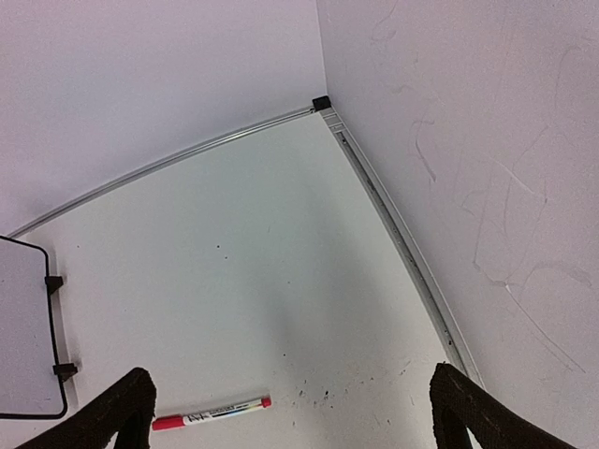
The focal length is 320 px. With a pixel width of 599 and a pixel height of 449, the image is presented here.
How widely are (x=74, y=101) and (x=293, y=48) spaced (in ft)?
1.214

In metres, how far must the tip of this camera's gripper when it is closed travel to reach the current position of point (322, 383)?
0.237

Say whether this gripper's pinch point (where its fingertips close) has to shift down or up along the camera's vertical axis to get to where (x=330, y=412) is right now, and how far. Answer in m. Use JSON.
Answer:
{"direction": "down", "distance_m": 0.135}

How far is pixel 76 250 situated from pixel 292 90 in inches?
18.44

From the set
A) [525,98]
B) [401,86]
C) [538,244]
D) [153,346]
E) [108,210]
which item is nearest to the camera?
[525,98]

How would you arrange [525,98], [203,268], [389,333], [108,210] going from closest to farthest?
[525,98]
[389,333]
[203,268]
[108,210]

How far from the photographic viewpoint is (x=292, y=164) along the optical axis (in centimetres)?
47.2

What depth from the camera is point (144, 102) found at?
0.464 meters

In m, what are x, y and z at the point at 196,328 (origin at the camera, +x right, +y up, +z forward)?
(-0.115, -0.123, 0.358)

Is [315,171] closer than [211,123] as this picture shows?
Yes

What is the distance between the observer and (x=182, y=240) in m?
0.432

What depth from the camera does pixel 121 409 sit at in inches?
2.78

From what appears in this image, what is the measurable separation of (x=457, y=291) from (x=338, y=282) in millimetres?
133

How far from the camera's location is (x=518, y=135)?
0.155 m

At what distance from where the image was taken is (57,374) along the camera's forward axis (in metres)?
0.321

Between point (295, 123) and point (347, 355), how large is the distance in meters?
0.373

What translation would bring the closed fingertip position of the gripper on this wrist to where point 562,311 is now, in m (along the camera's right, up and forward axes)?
(0.167, -0.003, 0.054)

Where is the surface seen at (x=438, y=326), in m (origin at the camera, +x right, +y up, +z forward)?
(0.156, -0.109, 0.311)

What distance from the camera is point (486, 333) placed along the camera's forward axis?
0.824 feet

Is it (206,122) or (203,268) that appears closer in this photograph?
(203,268)

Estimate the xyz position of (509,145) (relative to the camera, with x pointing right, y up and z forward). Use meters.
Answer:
(0.136, 0.050, 0.167)

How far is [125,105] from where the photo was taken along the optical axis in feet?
1.499

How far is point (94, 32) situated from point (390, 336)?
553 millimetres

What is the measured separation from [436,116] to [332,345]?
24.6cm

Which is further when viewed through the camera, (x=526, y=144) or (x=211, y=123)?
(x=211, y=123)

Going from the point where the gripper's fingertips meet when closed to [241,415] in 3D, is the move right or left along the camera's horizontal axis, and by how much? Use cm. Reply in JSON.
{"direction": "left", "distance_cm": 5.6}

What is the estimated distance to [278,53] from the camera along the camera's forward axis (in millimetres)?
469
